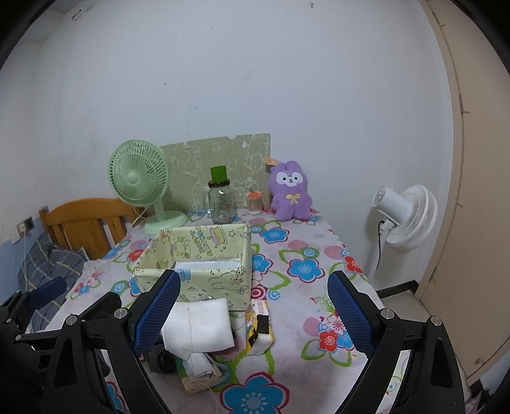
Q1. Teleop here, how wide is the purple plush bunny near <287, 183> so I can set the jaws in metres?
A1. 0.120m

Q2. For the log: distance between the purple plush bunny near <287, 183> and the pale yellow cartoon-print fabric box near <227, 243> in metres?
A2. 0.326m

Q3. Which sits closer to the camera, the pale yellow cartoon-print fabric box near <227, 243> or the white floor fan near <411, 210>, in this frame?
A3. the pale yellow cartoon-print fabric box

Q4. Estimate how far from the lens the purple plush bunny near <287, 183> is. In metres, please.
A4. 0.638m

